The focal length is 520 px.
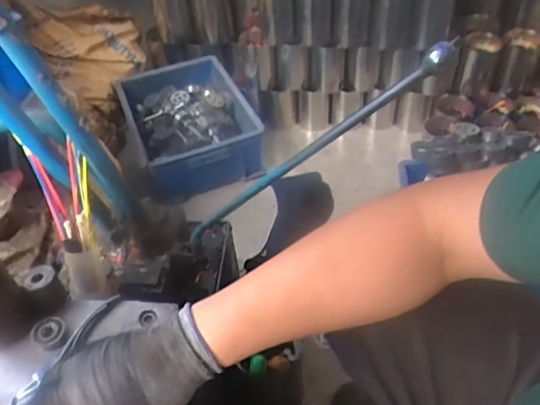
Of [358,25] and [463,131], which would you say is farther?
[358,25]

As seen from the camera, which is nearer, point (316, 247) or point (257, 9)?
point (316, 247)

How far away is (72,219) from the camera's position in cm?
63.2

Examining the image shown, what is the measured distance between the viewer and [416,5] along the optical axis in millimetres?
1207

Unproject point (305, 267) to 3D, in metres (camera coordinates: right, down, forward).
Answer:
(0.031, 0.057, 0.454)

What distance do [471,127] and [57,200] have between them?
753mm

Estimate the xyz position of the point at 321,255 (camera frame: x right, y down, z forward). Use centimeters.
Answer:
(4.5, 4.6, 45.5)

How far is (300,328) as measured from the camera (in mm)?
455

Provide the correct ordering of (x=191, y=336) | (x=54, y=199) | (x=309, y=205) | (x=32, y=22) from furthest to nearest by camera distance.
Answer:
(x=32, y=22), (x=309, y=205), (x=54, y=199), (x=191, y=336)

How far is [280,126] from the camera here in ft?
4.470

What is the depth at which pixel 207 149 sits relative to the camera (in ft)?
4.078

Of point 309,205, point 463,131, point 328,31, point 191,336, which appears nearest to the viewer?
point 191,336

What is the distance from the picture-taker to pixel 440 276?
45.2cm

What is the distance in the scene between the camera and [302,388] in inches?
33.80

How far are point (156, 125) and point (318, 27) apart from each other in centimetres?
46.5

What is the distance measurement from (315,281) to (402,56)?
39.52 inches

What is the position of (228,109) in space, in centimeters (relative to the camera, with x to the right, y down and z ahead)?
(-10.5, -23.2, 130.9)

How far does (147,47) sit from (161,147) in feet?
0.936

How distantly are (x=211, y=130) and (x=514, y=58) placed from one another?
0.747 m

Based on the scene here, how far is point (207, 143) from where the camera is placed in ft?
4.303

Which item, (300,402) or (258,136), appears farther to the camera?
(258,136)

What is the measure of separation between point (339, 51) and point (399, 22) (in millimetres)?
154

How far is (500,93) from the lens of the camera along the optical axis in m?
1.278
